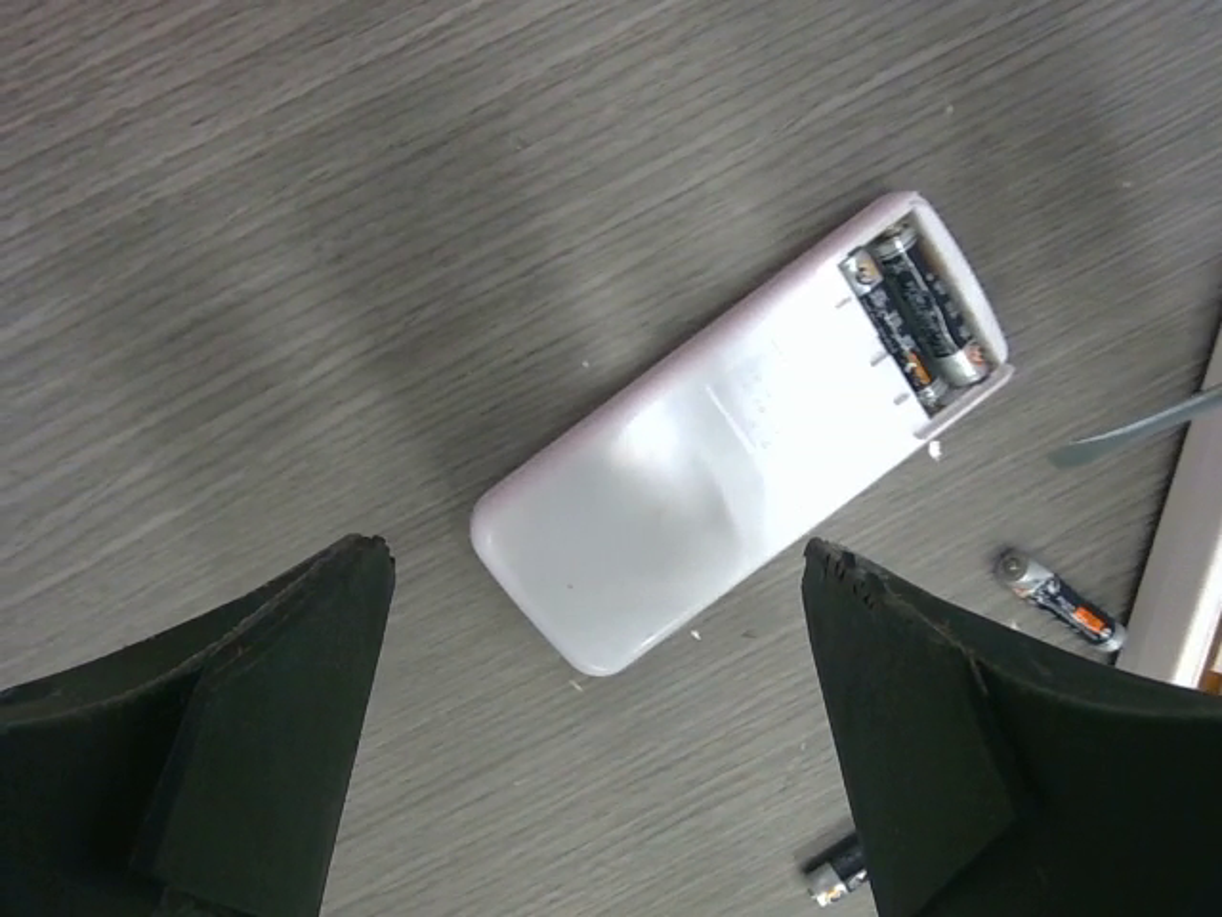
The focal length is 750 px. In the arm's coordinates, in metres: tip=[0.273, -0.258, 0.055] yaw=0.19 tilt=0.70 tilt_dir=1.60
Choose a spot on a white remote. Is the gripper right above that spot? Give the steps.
White remote: pixel (728, 449)
Where the gripper would land: (578, 510)
Gap right in the image: about 0.038 m
Gap up in the image: about 0.014 m
Image right, in the arm's axes = (cos(yaw), sin(yaw)) = (cos(0.19), sin(0.19)) = (0.982, 0.189)
Image up, in the arm's axes = (-sin(yaw), cos(yaw)) = (-0.189, 0.982)
Move = gap right * image right + gap up * image up = 0.038 * (0.982, 0.189) + 0.014 * (-0.189, 0.982) = (0.035, 0.021) m
Goal = tip + move = (0.273, -0.258) + (0.035, 0.021) = (0.308, -0.237) m
Length of the move = sqrt(0.035^2 + 0.021^2) = 0.041 m
Lined up (within 0.02 m)? 0.041 >= 0.02, so no
